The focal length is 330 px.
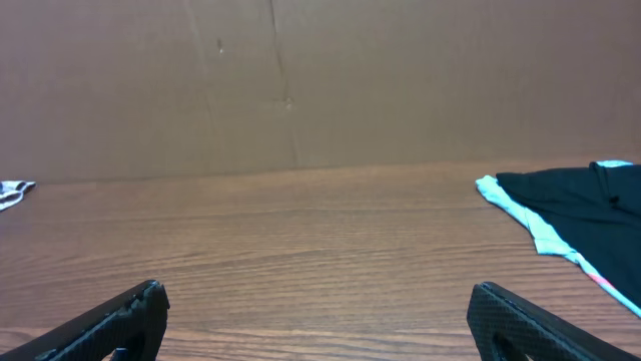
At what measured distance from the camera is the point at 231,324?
0.32 meters

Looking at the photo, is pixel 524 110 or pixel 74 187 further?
pixel 74 187

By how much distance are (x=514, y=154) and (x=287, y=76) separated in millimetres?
433

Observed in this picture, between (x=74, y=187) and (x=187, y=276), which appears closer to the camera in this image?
(x=187, y=276)

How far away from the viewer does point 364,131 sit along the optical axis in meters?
0.60

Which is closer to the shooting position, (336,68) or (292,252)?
(292,252)

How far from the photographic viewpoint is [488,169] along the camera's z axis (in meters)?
0.56

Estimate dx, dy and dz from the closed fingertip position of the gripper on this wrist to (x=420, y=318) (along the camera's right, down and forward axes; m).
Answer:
(0.096, 0.095, 0.208)

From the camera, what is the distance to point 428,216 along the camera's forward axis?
0.45m

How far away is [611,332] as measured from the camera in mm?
270

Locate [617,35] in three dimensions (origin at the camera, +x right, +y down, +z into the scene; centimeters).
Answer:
(46.1, -22.1, 49.6)

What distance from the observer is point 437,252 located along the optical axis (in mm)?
384

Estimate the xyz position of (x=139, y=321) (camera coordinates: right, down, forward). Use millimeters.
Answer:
(-45, 36, 81)

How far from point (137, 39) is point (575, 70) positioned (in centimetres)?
73.6

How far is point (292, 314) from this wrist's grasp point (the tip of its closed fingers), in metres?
0.25

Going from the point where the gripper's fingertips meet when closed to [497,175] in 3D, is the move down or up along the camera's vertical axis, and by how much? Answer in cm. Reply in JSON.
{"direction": "up", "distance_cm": 4.0}

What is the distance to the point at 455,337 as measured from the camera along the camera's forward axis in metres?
0.28

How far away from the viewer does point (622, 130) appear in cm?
55.4

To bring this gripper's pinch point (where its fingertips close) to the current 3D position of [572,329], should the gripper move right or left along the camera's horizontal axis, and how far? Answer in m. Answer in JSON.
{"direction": "right", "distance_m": 0.051}

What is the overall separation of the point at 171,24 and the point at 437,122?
489mm

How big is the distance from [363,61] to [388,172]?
0.20 meters

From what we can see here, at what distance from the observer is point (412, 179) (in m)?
0.56

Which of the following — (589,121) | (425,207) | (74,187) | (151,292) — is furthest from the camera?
(74,187)

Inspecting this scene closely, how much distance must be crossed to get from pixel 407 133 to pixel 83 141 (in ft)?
2.12

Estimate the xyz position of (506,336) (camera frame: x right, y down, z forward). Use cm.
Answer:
(4.5, 3.8, 7.7)

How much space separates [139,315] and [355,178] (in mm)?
516

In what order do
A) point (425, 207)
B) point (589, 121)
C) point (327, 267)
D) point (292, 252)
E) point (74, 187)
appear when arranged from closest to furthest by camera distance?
point (327, 267) < point (292, 252) < point (425, 207) < point (589, 121) < point (74, 187)
